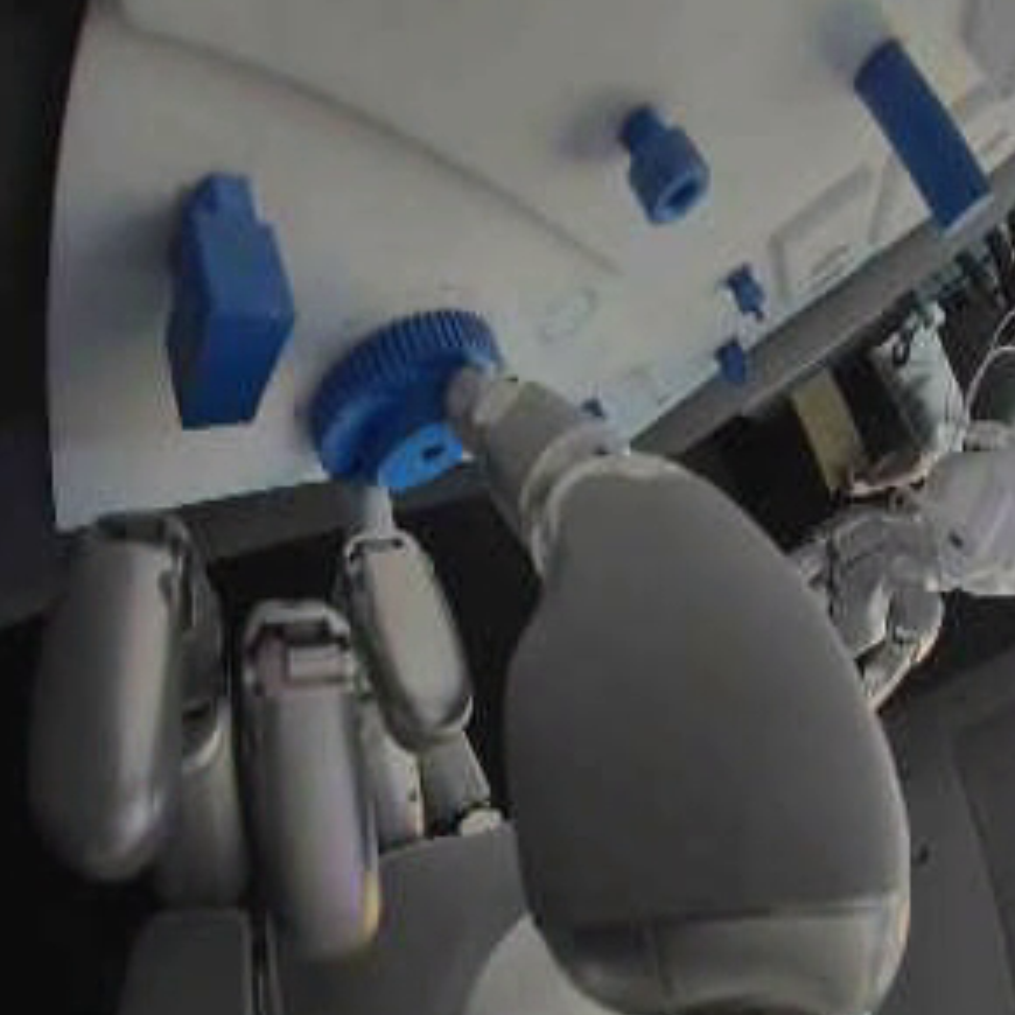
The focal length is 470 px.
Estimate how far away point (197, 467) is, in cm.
11.9
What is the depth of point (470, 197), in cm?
8.9
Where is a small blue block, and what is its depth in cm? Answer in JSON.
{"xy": [236, 313], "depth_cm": 5.2}
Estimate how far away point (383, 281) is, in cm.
10.0
